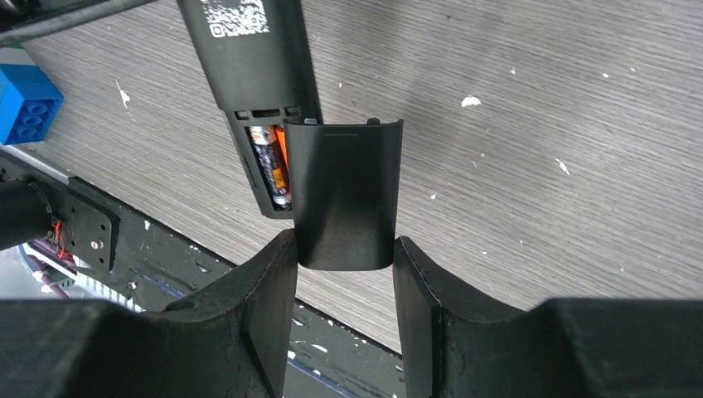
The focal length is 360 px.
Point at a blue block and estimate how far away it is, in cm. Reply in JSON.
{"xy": [30, 95], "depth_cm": 30.5}
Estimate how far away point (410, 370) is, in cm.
10.7
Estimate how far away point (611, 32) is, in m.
0.179
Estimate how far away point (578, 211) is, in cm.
20.8
